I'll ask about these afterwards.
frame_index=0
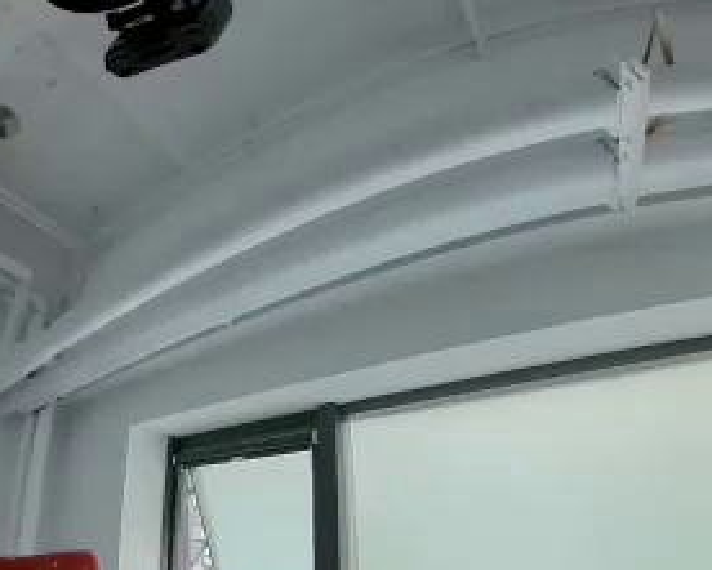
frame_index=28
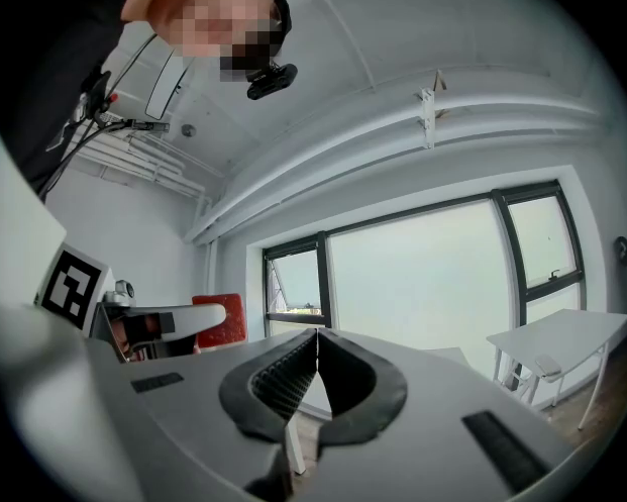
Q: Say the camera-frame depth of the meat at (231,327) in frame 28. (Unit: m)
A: 0.15
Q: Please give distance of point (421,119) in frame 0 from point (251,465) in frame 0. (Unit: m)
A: 1.62
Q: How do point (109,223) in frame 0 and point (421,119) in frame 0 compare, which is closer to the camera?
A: point (421,119) in frame 0
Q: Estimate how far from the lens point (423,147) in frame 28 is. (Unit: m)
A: 0.76
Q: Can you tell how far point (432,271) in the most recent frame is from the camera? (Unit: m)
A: 1.03
